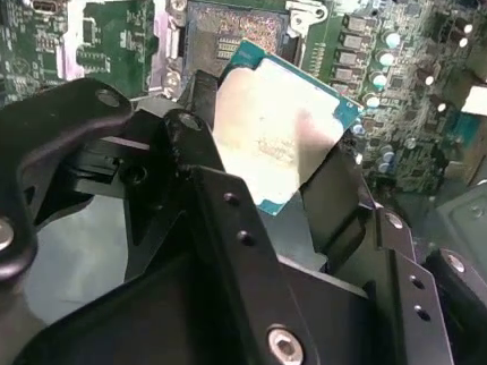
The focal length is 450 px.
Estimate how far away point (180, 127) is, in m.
0.107
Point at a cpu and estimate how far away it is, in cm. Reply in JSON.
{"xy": [278, 127], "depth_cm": 14.4}
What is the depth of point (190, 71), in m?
0.278
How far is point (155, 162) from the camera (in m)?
0.106
